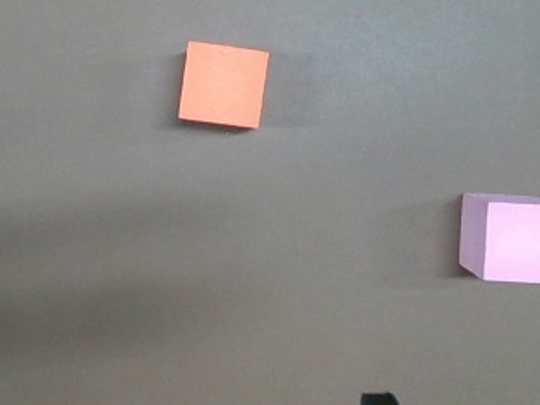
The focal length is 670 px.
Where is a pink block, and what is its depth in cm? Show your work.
Location: (510, 235)
Endpoints: (509, 280), (514, 196)
Apparent span = √((514 - 509)² + (280 - 196)²) = 84 px
True span ≈ 6.5 cm
Depth = focal length × true span / apparent span = 670 × 6.5 / 84 = 51.8 cm
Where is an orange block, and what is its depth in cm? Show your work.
Location: (225, 74)
Endpoints: (185, 79), (263, 91)
Apparent span = √((263 - 185)² + (91 - 79)²) = 79 px
True span ≈ 6.0 cm
Depth = focal length × true span / apparent span = 670 × 6.0 / 79 = 50.9 cm
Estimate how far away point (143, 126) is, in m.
0.568
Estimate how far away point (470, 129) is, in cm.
56.0
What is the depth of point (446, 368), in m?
0.575
